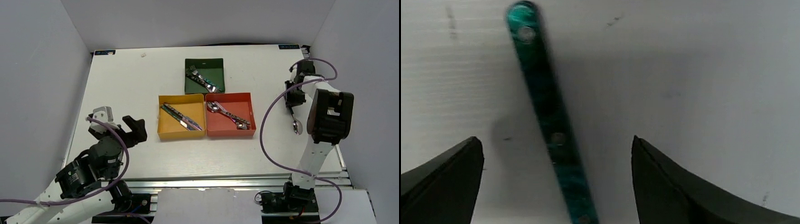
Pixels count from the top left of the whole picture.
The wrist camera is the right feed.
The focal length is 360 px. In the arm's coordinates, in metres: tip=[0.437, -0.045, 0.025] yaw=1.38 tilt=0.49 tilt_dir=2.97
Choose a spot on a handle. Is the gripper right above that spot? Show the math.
Handle: pixel (551, 122)
Where the gripper would land: (557, 137)
Gap right in the picture ≈ -0.002 m
Gap up in the picture ≈ 0.007 m
Picture right, in the arm's axes = (cos(yaw), sin(yaw)) = (cos(1.38), sin(1.38)) = (0.190, 0.982)
Picture up, in the arm's axes = (-sin(yaw), cos(yaw)) = (-0.982, 0.190)
Move = gap right · picture right + gap up · picture up = -0.002 · (0.190, 0.982) + 0.007 · (-0.982, 0.190) = (-0.007, -0.001) m
Target = tip + move = (0.437, -0.045) + (-0.007, -0.001) = (0.430, -0.046) m
Length of the move = √((-0.007)² + (-0.001)²) = 0.007 m
Lined up (within 0.02 m)? 0.007 < 0.02, so yes
